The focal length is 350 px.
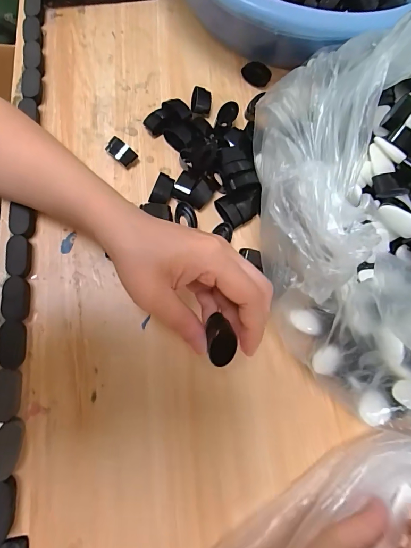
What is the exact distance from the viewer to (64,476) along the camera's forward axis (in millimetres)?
288

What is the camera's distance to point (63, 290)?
0.308 metres

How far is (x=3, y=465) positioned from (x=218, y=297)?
201 mm

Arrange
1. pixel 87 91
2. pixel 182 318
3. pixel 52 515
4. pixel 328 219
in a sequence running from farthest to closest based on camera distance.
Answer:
pixel 87 91, pixel 52 515, pixel 182 318, pixel 328 219

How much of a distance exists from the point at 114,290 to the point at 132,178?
0.393 feet

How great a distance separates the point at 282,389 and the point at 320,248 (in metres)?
0.154

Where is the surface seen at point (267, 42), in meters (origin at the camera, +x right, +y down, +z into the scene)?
(0.069, -0.259, 0.360)

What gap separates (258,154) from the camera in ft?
1.101

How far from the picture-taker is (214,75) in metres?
0.383

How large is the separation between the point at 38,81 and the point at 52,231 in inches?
6.68

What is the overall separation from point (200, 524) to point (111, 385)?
0.387 ft

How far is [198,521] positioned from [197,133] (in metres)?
0.338

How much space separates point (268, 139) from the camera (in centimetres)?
26.1

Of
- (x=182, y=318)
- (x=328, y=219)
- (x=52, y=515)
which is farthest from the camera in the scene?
(x=52, y=515)

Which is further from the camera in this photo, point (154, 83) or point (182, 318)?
point (154, 83)

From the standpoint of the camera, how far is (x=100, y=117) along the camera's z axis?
0.348m

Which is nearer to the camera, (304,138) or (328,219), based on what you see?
(328,219)

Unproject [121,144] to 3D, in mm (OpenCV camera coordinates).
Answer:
(-87, -135, 332)

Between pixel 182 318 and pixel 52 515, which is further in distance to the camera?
pixel 52 515

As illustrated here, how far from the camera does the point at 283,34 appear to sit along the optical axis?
33.7 cm

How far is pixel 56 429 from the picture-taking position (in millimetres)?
294

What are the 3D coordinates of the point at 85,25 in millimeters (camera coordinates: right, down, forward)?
(-144, -300, 359)

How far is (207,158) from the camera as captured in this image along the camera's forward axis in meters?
0.333
